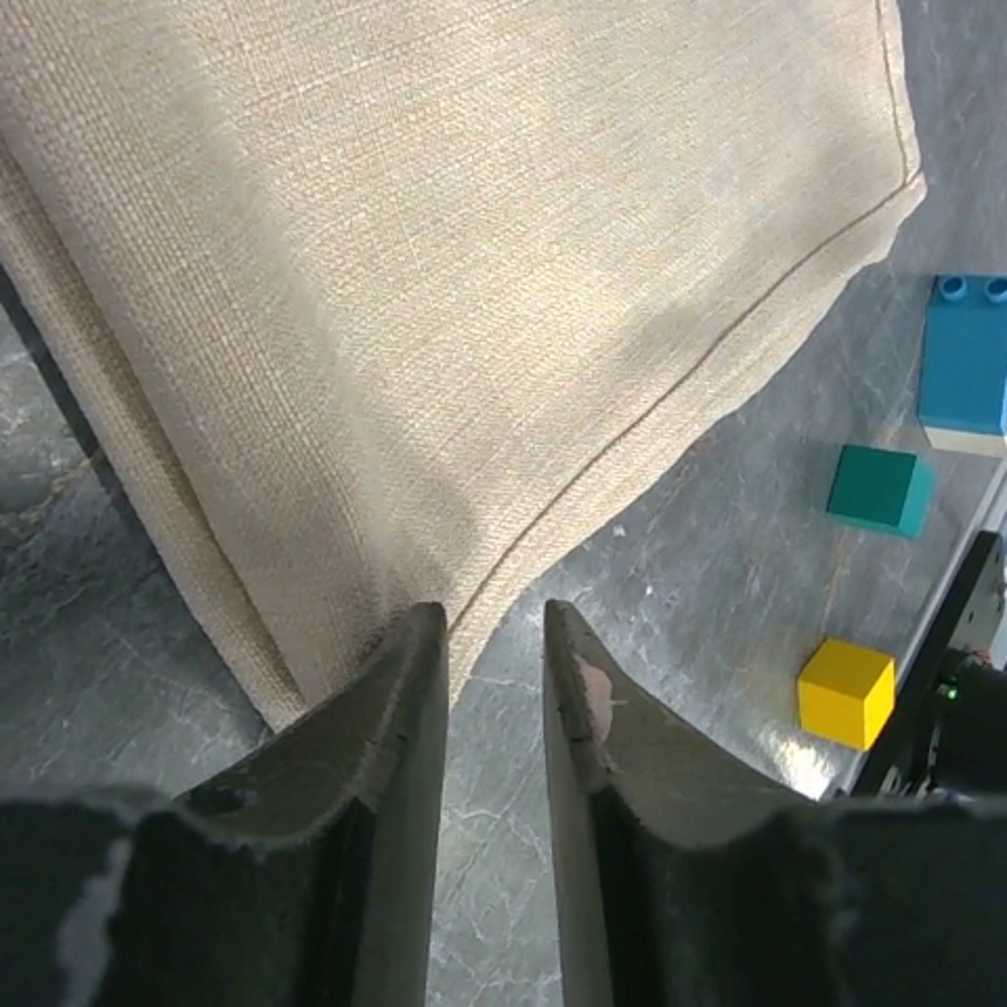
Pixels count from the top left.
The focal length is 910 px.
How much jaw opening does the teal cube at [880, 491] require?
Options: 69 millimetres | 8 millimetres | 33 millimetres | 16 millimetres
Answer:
33 millimetres
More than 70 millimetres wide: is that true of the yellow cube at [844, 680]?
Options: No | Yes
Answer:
No
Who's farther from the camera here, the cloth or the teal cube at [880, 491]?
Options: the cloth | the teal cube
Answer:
the teal cube
